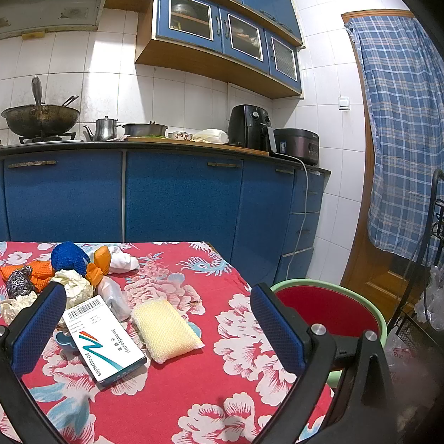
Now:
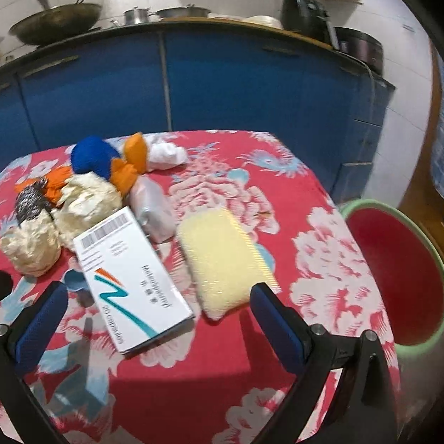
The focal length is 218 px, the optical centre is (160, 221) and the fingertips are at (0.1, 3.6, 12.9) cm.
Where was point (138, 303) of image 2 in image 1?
[110, 350]
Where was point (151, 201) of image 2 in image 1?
[113, 293]
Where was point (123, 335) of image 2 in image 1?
[100, 370]
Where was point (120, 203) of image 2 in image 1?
[92, 293]
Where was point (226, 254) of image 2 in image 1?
[165, 326]
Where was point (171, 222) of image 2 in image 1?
[127, 309]
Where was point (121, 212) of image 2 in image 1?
[95, 298]
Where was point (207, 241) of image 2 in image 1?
[153, 319]
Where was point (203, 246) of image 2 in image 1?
[150, 322]
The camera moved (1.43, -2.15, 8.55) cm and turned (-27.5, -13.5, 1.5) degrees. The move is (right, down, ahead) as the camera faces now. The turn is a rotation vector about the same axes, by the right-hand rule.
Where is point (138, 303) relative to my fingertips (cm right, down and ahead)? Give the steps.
Match in image 1: (110, 350)
Lens distortion: too large to triangulate
Depth by eye ≈ 11.8 cm
Right of the camera ≈ -1.2 cm
Down from the camera ≈ 4.7 cm
From the fingertips = (right, down, depth) - fingertips = (-1.2, 4.7, 11.8) - (0.1, 3.6, 12.9) = (-1.3, 1.1, -1.1) cm
Is that point where the fingertips would close? yes
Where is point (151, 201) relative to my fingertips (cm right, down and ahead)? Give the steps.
Match in image 1: (113, 293)
Lens distortion: too large to triangulate
Depth by eye ≈ 17.4 cm
Right of the camera = (x - centre x) · depth / focal length = (151 - 160) · 17.4 / 218 = -0.7 cm
Down from the camera = (y - centre y) · depth / focal length = (201 - 221) · 17.4 / 218 = -1.6 cm
From the fingertips = (right, down, depth) - fingertips = (-0.7, -1.6, 17.4) - (0.1, 3.6, 12.9) = (-0.8, -5.2, 4.5) cm
Is that point where the fingertips would close? no
